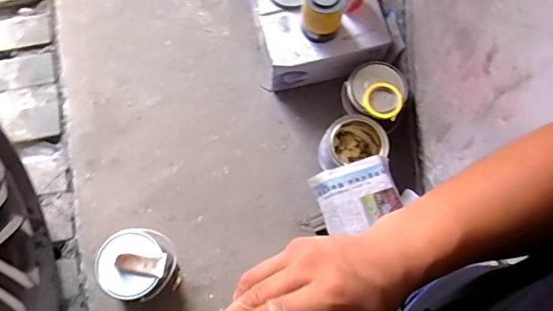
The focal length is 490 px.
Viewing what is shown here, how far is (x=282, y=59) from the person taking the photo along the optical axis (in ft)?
4.283

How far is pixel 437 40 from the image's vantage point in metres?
1.137

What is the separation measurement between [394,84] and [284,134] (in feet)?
1.109

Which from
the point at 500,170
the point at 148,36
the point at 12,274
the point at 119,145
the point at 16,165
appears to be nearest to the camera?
the point at 500,170

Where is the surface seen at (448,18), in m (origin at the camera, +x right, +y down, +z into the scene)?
(0.372, -0.297, 1.052)

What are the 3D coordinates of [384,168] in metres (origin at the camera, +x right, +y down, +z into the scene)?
(0.252, 0.030, 1.131)

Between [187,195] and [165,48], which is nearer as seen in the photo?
[187,195]

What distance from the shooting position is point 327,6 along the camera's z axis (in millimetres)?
1203

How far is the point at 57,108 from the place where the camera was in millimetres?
1423

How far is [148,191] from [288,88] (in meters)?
0.494

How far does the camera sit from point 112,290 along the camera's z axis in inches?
43.54

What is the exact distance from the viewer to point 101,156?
4.503ft

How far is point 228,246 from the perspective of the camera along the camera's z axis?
1332 millimetres

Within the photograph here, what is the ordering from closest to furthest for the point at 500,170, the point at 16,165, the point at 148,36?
the point at 500,170
the point at 16,165
the point at 148,36

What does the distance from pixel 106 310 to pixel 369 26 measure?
1.035 meters

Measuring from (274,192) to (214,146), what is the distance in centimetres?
21.2

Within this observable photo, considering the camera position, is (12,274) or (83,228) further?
(83,228)

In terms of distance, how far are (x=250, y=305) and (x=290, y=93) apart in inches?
45.78

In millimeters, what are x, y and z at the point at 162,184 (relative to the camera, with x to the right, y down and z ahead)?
(-313, 81, 1339)

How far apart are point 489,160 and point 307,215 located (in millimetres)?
950

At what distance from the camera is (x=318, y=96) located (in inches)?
55.77

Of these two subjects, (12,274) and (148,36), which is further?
(148,36)

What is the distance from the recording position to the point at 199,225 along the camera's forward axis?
52.43 inches
